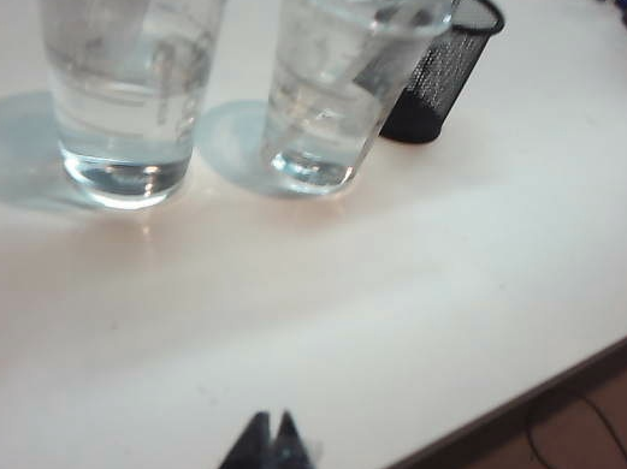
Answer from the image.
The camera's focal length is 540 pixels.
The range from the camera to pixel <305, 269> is 298 millimetres.
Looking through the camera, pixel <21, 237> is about 264 millimetres away.
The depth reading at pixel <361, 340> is 275 millimetres.
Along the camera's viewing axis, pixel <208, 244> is 292 millimetres out.
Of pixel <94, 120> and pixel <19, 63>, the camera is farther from pixel <19, 63>.
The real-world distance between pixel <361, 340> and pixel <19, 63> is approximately 279 millimetres.
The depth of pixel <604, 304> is 344 millimetres.
